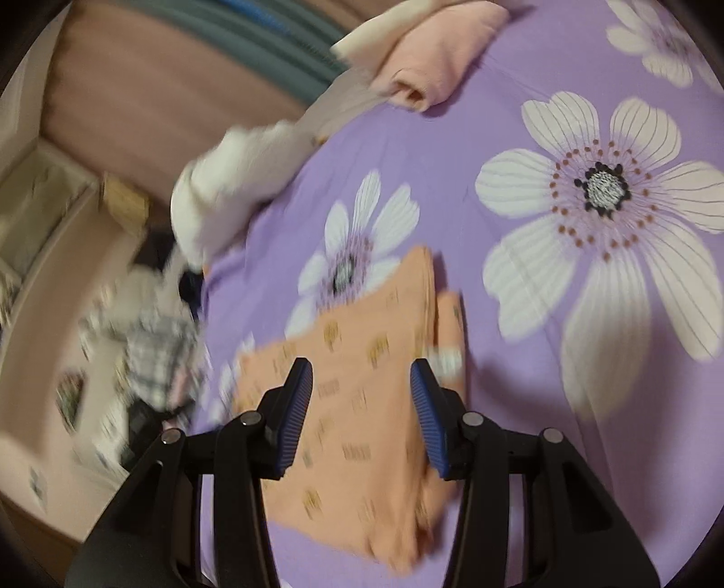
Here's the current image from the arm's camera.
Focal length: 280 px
Between the garment located at column 363, row 407 and pixel column 374, row 277, how much farther out is the latter in inches? A rough figure will do.
4 in
Between pixel column 349, row 319 and pixel column 313, row 295, how much farther out is the latter in inches? A rough figure will do.
4 in
Between pixel column 382, row 106 and pixel column 131, row 302, how much farther out is the latter in inches? A rough figure will do.
27 in
Between pixel column 281, row 183 and pixel column 199, row 283, how much farther out is the latter in inches? A rough figure will do.
12 in
If I drew a straight line from the garment located at column 363, row 407 to pixel column 199, row 283, how long would it be in inches? A rough figure will do.
31 in
